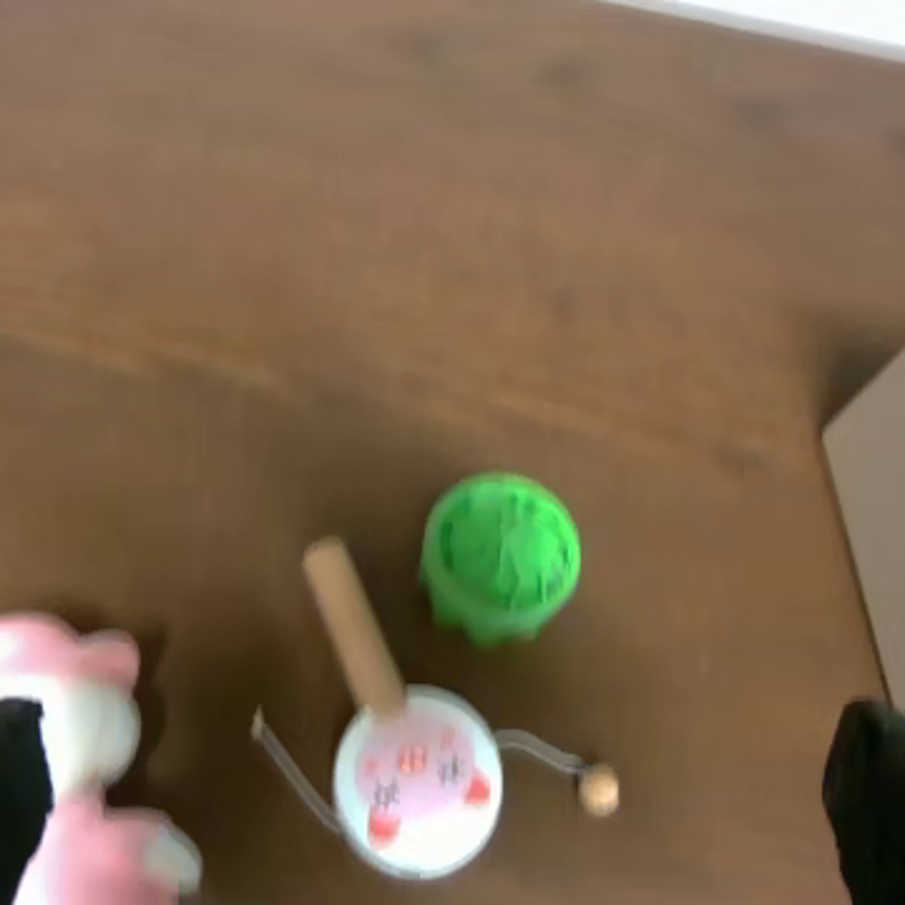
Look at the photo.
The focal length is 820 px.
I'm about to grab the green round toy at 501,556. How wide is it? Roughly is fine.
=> about 5 centimetres
